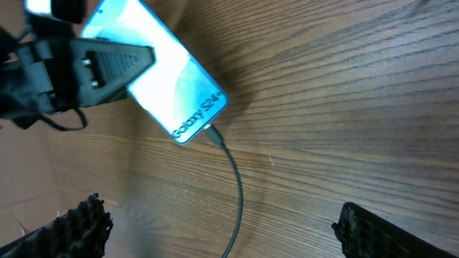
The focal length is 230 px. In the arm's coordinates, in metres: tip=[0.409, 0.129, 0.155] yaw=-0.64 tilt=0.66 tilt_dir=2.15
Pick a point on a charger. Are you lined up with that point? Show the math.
Charger: pixel (240, 193)
Going straight down, the gripper lands at: (329, 136)
Gap right in the picture ≈ -0.099 m
Gap up in the picture ≈ -0.092 m
Picture right, in the arm's axes = (cos(yaw), sin(yaw)) = (cos(-0.64), sin(-0.64)) = (0.802, -0.597)
Picture up, in the arm's axes = (-sin(yaw), cos(yaw)) = (0.597, 0.802)
Move = gap right * picture right + gap up * picture up = -0.099 * (0.802, -0.597) + (-0.092) * (0.597, 0.802) = (-0.134, -0.015) m
Target = tip + move = (0.409, 0.129) + (-0.134, -0.015) = (0.275, 0.114) m
Distance to move = sqrt((-0.134)^2 + (-0.015)^2) = 0.135 m
Lined up (within 0.02 m)? 0.135 >= 0.02, so no
